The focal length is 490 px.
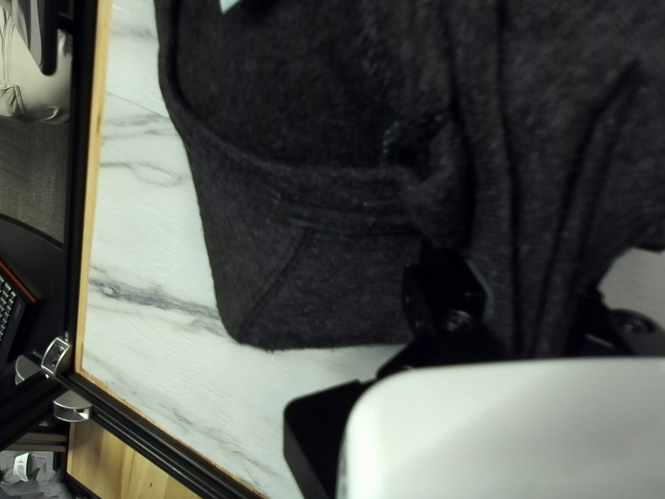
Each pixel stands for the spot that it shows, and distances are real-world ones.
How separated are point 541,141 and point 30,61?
93.0cm

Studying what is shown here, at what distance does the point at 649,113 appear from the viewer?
101 mm

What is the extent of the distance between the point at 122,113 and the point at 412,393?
0.326m

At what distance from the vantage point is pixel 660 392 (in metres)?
0.079

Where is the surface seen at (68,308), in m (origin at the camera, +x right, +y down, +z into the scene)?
(-0.252, 0.056, 0.441)

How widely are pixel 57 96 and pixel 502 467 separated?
0.948 m

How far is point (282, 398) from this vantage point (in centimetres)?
36.2

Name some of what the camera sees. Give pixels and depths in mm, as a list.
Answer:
- sweatshirt (532, 213): 106 mm

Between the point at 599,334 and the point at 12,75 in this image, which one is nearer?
the point at 599,334

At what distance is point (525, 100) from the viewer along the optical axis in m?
0.103

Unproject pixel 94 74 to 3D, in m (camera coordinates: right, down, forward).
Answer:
(-0.171, -0.126, 0.336)

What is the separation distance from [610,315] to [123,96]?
12.58 inches

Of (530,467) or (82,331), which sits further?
(82,331)

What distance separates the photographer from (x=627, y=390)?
0.079m

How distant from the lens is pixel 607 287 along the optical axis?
0.845 ft

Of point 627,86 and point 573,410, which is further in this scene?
point 627,86

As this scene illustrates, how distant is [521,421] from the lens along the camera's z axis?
0.073 m

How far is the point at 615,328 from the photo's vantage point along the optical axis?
117 millimetres
